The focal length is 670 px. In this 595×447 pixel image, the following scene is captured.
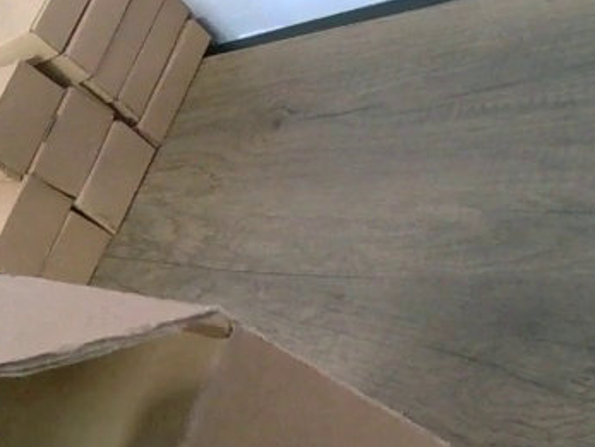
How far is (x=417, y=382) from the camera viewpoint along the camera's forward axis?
1.225 ft

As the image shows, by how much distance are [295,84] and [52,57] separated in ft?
0.718

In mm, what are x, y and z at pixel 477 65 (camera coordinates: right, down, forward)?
(118, -104, 464)

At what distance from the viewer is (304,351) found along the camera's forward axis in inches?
17.01

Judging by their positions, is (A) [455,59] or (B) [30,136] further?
(B) [30,136]

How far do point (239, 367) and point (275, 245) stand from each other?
394 millimetres

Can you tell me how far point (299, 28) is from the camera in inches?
25.32

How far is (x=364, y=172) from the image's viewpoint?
480 mm

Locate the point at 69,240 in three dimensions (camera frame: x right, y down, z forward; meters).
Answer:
(-0.215, 0.016, 0.614)

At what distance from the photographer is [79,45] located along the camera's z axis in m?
0.596

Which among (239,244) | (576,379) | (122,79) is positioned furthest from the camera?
(122,79)

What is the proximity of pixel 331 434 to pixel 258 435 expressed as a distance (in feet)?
0.066

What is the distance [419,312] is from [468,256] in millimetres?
43

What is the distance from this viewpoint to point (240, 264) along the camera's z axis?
0.512m

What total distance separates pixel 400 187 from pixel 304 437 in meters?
0.346

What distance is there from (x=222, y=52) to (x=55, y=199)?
23.7 cm

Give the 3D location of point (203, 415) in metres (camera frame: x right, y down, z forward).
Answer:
(-0.014, 0.029, 0.099)

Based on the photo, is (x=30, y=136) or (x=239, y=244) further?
(x=30, y=136)

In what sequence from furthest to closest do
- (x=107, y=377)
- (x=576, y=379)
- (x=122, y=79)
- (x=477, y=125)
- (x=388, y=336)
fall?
(x=122, y=79), (x=477, y=125), (x=388, y=336), (x=576, y=379), (x=107, y=377)

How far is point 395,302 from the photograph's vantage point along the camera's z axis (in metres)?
0.409

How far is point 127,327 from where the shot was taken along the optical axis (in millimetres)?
91

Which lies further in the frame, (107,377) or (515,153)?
(515,153)

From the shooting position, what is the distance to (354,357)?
407 millimetres
